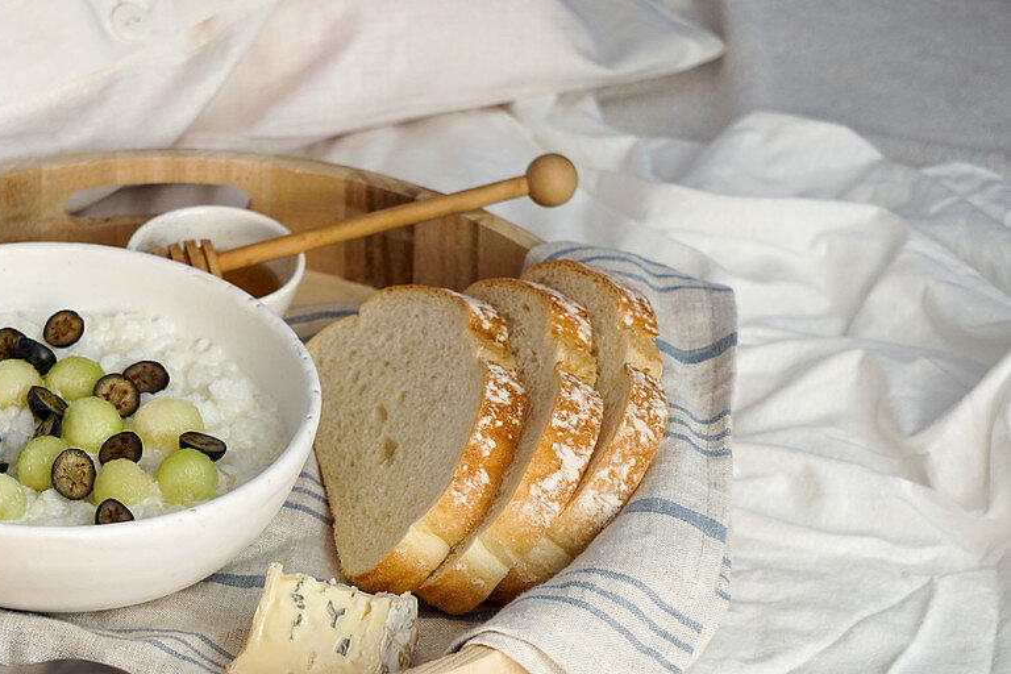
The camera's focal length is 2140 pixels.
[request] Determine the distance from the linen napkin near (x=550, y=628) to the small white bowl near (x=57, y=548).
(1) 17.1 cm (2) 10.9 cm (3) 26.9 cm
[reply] 1
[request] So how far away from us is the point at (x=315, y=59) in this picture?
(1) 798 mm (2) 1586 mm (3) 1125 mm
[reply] 3
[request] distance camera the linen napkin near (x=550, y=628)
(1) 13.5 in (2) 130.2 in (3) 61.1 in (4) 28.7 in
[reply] 4
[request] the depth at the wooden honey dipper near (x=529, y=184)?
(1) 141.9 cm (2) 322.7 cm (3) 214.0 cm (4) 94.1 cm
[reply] 4
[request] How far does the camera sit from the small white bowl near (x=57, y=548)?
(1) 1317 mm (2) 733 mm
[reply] 2
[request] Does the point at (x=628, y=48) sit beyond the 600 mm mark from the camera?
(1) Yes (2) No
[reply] 1
